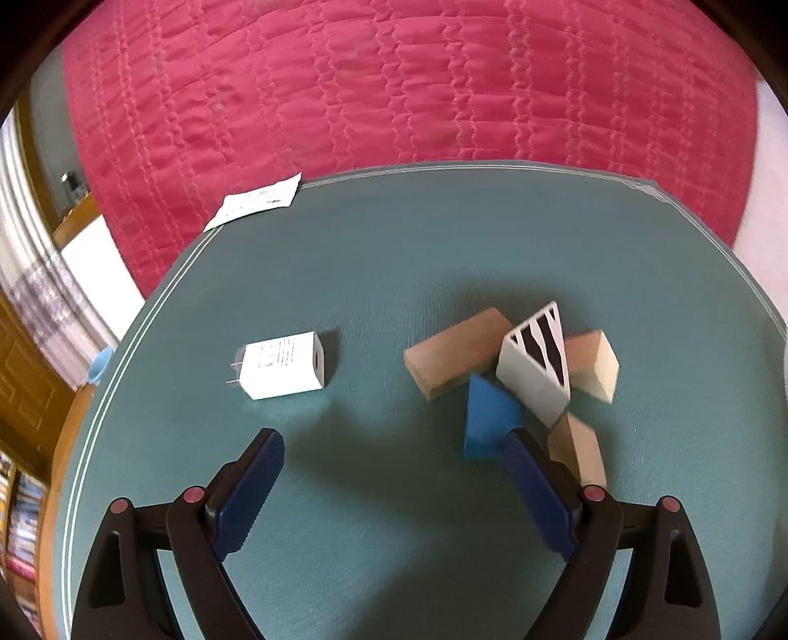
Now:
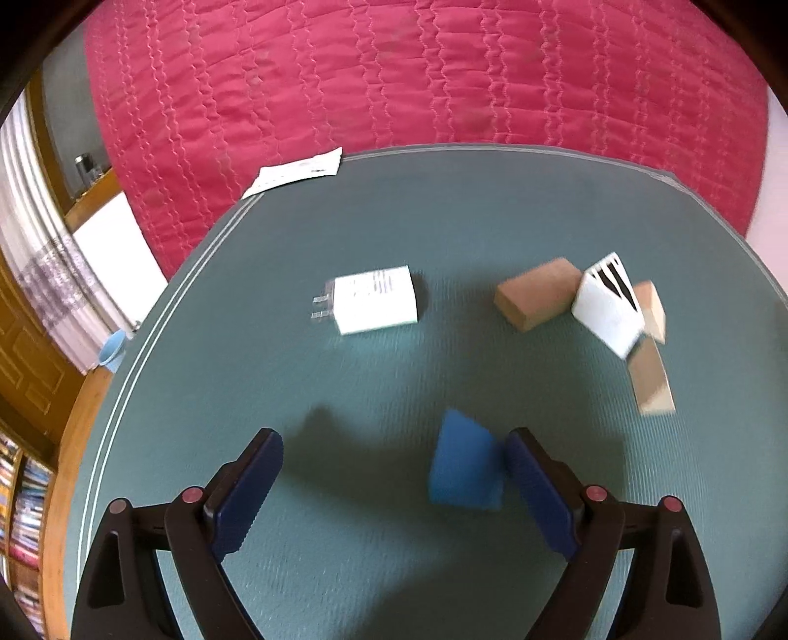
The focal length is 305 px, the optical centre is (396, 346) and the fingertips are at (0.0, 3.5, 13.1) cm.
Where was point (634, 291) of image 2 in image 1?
[567, 351]
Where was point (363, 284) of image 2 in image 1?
[268, 353]
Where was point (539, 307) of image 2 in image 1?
[451, 374]
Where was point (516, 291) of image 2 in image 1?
[425, 357]
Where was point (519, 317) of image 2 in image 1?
[426, 387]
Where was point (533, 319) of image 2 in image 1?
[443, 387]
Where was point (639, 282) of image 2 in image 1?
[584, 332]
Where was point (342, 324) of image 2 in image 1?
[250, 392]
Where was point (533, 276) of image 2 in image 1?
[451, 334]
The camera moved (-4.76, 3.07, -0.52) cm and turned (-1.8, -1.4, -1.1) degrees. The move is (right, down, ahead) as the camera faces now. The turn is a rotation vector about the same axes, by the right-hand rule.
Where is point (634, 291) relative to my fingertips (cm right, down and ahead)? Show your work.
Match in image 1: (567, 351)
Lens distortion: too large to triangulate
Estimated depth ≈ 14.8 cm
Right of the camera ≈ 15.2 cm
Down from the camera ≈ -3.5 cm
Offset = (right, down, depth) - fingertips = (15.2, -3.5, 14.8) - (0.0, 3.5, 13.1) = (15.2, -7.0, 1.7) cm
Is that point where the fingertips would close? no
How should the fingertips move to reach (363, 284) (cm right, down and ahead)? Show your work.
Match in image 1: (268, 353)
Lens distortion: too large to triangulate
Estimated depth ≈ 16.2 cm
Right of the camera = (x - centre x) * depth / focal length = (363 - 396) * 16.2 / 305 = -1.8 cm
Down from the camera = (y - centre y) * depth / focal length = (284 - 346) * 16.2 / 305 = -3.3 cm
Offset = (right, down, depth) - fingertips = (-1.8, -3.3, 16.2) - (0.0, 3.5, 13.1) = (-1.8, -6.8, 3.1) cm
Is that point where the fingertips would close? no
